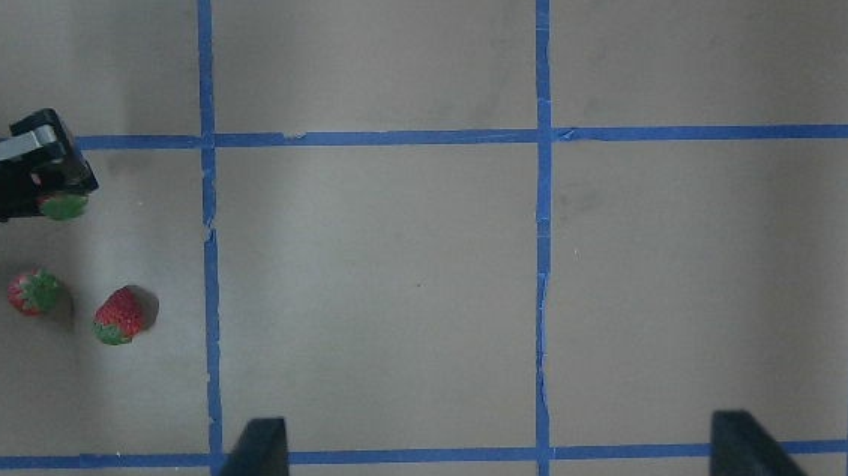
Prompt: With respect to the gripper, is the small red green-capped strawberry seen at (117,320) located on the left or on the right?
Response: left

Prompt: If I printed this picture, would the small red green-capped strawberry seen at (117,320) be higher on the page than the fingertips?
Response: yes

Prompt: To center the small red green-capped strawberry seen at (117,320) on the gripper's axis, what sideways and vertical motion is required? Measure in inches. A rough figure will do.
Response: left 9 inches; down 3 inches

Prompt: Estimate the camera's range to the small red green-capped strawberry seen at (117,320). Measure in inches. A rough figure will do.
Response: 19 inches

